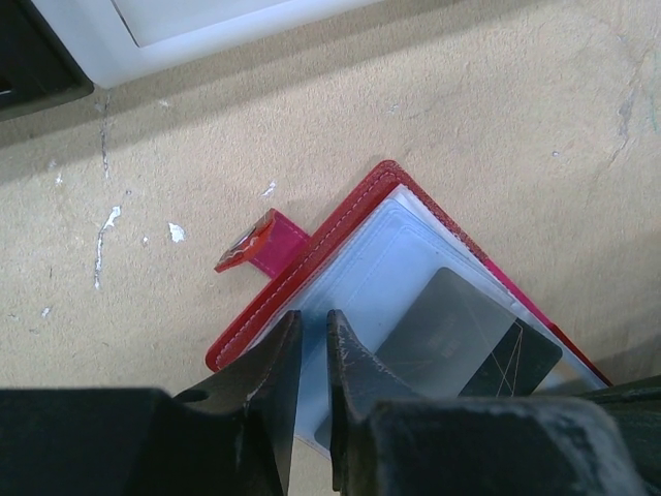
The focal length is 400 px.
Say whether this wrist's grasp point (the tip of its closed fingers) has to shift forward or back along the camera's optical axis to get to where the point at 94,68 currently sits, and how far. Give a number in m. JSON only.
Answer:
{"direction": "back", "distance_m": 0.048}

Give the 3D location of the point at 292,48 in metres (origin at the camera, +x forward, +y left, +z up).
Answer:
(0.140, 0.015, 0.071)

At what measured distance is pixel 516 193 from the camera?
0.164m

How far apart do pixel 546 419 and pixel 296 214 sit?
125 millimetres

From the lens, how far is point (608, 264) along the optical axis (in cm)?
17.7

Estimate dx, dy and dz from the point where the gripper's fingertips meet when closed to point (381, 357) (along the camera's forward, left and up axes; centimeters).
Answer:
(0.4, -2.6, -1.5)

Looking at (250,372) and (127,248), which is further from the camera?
(127,248)

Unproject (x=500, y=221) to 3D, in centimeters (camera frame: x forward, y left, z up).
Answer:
(16.5, -6.8, 1.2)

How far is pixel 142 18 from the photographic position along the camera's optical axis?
9.8cm

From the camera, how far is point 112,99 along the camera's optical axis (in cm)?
13.3

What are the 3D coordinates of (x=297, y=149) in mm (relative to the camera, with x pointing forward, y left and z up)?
(146, 14, 37)

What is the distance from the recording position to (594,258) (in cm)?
17.5

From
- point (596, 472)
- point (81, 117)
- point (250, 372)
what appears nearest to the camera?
point (596, 472)

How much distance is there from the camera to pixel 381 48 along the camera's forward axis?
14.6cm

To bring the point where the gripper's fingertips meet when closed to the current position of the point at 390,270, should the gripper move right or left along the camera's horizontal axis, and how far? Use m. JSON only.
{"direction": "right", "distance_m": 0.029}

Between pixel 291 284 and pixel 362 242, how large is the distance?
3.1cm

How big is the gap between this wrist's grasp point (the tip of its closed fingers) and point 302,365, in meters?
0.018

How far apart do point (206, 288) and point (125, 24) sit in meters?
0.086

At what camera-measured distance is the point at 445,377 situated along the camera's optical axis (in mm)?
153

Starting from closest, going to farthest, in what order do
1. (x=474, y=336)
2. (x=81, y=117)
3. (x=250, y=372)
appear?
(x=250, y=372)
(x=81, y=117)
(x=474, y=336)

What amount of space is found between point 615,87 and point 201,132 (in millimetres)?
166

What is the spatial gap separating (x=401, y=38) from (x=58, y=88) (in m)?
0.111

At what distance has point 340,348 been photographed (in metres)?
0.102

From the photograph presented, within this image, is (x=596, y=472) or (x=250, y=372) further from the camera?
(x=250, y=372)

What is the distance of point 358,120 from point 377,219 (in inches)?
1.47

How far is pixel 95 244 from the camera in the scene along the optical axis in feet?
0.458

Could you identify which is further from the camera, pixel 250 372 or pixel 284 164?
pixel 284 164
